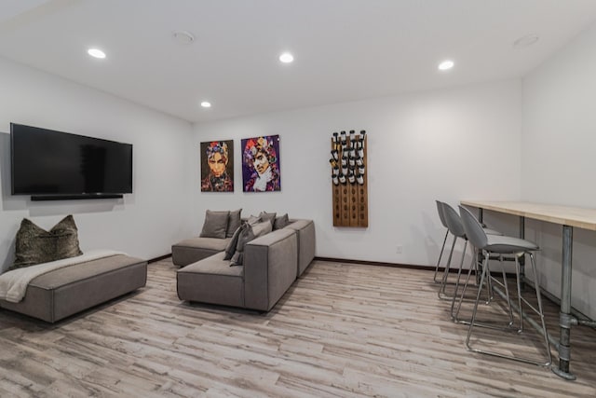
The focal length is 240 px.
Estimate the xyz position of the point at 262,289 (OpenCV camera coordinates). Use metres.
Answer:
(-0.34, 0.85, 2.26)

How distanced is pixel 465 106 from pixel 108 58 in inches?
171

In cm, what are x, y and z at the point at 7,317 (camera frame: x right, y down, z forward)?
(-280, 114, 231)

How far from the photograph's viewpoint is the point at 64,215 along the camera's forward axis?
296 cm

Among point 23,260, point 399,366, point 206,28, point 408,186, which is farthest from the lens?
point 408,186

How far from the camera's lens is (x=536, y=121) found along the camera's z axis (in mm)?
2803

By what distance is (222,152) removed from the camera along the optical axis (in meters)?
4.63

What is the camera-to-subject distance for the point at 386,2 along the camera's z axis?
5.86ft

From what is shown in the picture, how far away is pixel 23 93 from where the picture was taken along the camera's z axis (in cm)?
262

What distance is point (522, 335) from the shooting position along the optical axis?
195 centimetres

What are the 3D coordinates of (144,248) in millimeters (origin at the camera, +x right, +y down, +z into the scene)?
(-2504, 807, 3916)

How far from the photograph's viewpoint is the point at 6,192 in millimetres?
2508

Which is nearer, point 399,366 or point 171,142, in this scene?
point 399,366

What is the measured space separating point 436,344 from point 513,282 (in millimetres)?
2000

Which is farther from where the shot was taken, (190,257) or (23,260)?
(190,257)

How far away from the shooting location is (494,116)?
3.19m

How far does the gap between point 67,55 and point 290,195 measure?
3159 mm

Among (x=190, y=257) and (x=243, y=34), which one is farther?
(x=190, y=257)

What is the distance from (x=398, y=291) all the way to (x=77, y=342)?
121 inches

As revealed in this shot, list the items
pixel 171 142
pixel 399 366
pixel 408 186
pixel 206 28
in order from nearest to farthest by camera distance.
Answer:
pixel 399 366
pixel 206 28
pixel 408 186
pixel 171 142

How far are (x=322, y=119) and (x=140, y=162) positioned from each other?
3.05 m

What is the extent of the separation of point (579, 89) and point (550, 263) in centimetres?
174

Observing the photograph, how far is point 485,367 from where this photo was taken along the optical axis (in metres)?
1.60
